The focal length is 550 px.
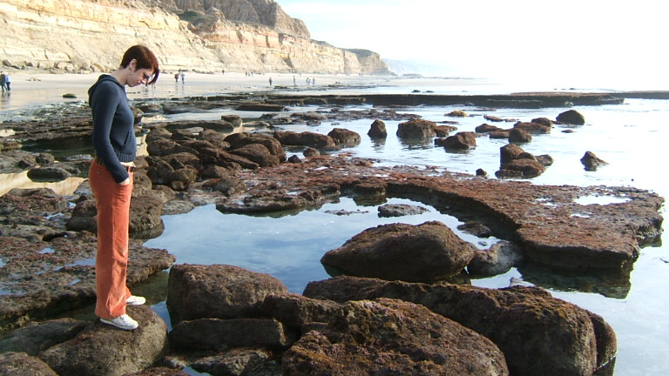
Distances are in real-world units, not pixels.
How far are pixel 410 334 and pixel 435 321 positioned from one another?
0.25 metres

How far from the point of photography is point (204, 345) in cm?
414

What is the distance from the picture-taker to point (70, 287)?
5.14 m

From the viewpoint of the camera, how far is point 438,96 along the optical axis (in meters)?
43.0

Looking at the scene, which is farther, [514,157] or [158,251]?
[514,157]

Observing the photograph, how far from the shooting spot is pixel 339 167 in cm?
1244

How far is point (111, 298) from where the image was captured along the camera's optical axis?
388 cm

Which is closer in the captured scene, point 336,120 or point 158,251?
point 158,251

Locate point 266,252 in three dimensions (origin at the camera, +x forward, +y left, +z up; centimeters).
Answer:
(674, 85, -80)

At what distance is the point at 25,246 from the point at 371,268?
4.08m

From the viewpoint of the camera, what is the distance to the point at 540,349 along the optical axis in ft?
12.5

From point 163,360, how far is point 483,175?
29.6 feet

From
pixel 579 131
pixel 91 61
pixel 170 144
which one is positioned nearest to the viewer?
pixel 170 144

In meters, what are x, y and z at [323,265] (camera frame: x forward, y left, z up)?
(6.36, 0.13, -0.90)

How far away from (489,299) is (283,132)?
14109mm

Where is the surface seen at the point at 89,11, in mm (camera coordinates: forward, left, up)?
(63031, 28342, 20388)

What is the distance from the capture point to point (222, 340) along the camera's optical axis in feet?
13.6

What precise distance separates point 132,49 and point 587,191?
861cm

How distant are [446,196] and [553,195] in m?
1.83

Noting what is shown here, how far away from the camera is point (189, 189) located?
33.6 feet

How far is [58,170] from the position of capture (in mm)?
11477

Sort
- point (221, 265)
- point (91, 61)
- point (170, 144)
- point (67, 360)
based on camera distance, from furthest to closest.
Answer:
point (91, 61) > point (170, 144) > point (221, 265) > point (67, 360)
